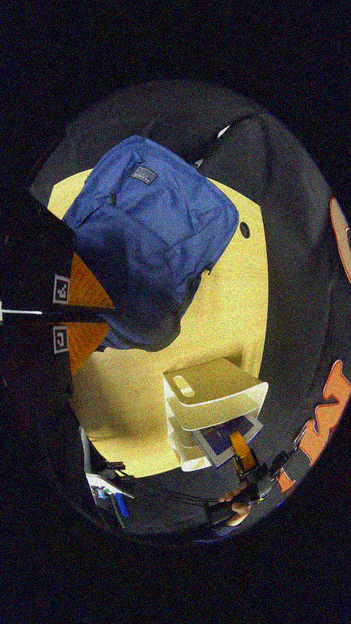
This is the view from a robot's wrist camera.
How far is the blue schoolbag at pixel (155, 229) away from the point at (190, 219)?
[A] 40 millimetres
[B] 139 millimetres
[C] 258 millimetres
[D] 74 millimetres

D

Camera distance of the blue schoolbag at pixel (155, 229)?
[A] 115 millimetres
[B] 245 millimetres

B

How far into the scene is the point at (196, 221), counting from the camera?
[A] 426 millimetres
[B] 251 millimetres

B

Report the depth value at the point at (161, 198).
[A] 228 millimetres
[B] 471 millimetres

A

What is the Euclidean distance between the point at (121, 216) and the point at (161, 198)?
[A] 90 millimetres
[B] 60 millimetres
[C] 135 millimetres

A

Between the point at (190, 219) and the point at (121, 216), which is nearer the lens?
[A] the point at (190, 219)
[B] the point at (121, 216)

B

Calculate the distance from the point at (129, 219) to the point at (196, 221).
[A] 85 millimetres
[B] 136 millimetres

B

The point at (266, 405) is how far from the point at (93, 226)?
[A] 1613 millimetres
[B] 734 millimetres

B

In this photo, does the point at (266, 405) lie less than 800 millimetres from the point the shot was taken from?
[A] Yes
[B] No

A

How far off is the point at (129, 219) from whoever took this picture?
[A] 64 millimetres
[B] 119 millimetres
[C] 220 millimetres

C

